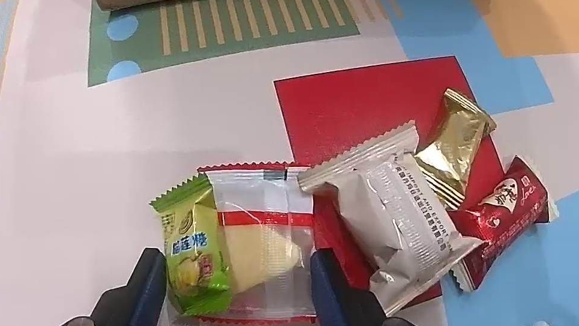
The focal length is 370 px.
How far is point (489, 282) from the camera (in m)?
0.121
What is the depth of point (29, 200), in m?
0.146
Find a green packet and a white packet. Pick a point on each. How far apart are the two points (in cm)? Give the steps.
Green packet: at (197, 263), depth: about 10.9 cm
White packet: at (399, 223), depth: about 10.6 cm
Offset across the image: about 6.4 cm
Depth offset = 10.9 - 10.6 = 0.3 cm
Distance = sqrt(offset across the image^2 + depth offset^2) = sqrt(6.4^2 + 0.3^2) = 6.4 cm
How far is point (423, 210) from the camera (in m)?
0.106
